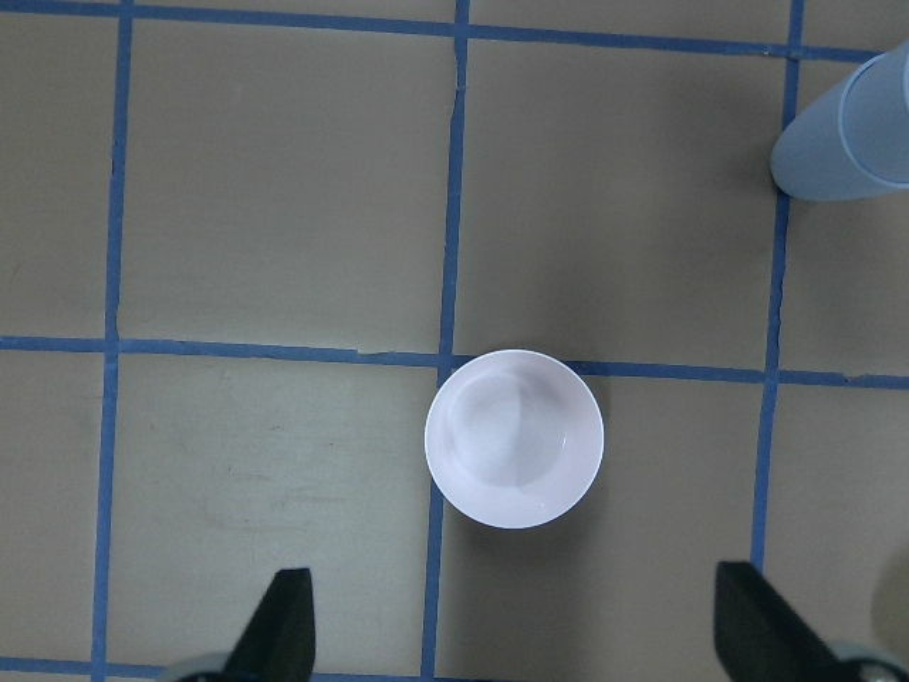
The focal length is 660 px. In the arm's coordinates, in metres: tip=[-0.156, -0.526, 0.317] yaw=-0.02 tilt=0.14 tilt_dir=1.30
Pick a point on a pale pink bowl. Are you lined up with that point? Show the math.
Pale pink bowl: pixel (514, 439)
Spot straight below the gripper: (465, 432)
Offset right in the picture ≈ 0.036 m
Offset up in the picture ≈ -0.006 m
Picture right, in the arm's axes = (cos(yaw), sin(yaw)) = (cos(-0.02), sin(-0.02)) = (1.000, -0.020)
Picture up, in the arm's axes = (-sin(yaw), cos(yaw)) = (0.020, 1.000)
Move = offset right × picture right + offset up × picture up = 0.036 × (1.000, -0.020) + (-0.006) × (0.020, 1.000) = (0.036, -0.007) m
New position = tip + move = (-0.156, -0.526) + (0.036, -0.007) = (-0.120, -0.533) m
Distance to move = √(0.036² + (-0.007)²) = 0.037 m
Lined up (within 0.02 m)? 0.037 ≥ 0.02, so no
